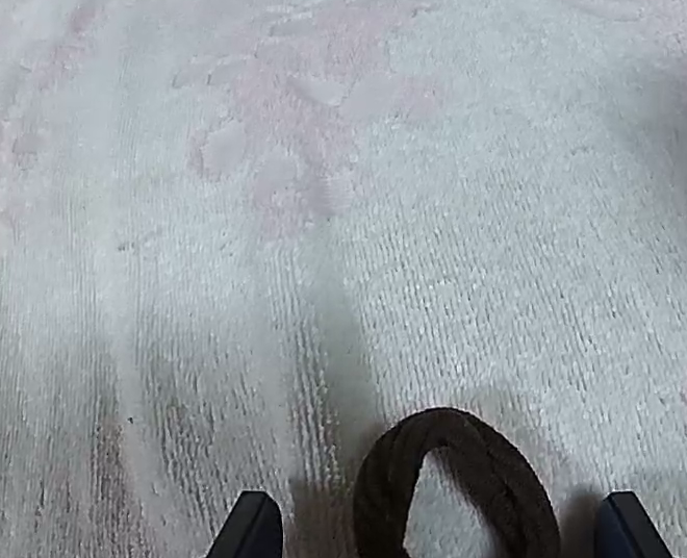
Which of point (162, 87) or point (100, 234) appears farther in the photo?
point (162, 87)

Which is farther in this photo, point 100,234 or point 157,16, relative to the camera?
point 157,16

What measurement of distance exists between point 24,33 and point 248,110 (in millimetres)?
238

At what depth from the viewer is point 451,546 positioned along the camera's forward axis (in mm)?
117

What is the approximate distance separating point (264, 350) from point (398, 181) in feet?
0.196

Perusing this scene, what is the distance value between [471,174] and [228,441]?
0.095 metres

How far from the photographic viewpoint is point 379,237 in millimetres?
167

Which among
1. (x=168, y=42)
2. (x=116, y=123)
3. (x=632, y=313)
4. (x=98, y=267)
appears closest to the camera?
(x=632, y=313)

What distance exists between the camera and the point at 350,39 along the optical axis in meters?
0.221

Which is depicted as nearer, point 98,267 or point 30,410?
point 30,410

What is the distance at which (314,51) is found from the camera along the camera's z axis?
0.222m

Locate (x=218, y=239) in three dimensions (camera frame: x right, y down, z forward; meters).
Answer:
(-0.036, -0.012, 0.182)

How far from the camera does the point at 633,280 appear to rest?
0.461 ft

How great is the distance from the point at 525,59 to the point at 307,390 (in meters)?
0.128

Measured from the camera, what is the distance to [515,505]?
0.114 m

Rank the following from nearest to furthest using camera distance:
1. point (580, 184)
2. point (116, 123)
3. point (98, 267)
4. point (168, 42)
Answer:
1. point (580, 184)
2. point (98, 267)
3. point (116, 123)
4. point (168, 42)

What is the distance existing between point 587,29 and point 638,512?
0.552ft

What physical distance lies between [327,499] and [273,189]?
3.69 inches

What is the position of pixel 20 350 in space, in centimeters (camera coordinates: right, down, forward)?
(-10.2, 2.0, 18.2)

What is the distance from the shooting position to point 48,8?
13.92 inches

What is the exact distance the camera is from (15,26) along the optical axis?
1.189ft

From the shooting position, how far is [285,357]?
0.153 metres

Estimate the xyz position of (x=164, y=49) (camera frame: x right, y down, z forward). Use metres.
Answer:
(-0.080, -0.101, 0.260)
